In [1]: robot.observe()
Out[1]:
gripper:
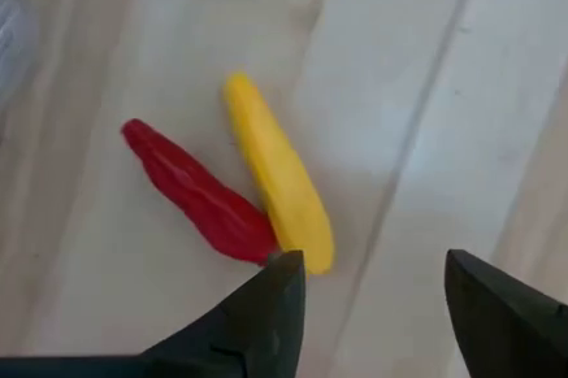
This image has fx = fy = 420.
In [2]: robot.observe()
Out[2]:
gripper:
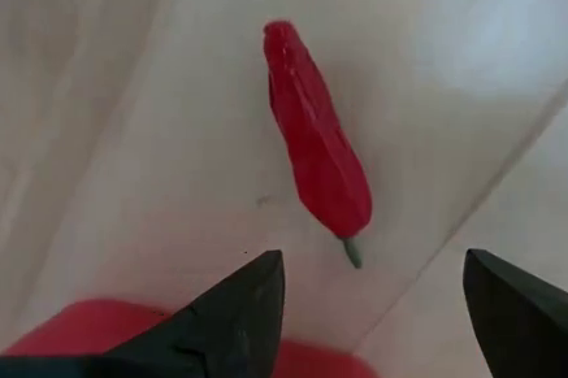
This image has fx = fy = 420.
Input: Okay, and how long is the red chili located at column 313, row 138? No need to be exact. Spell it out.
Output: Seven centimetres.
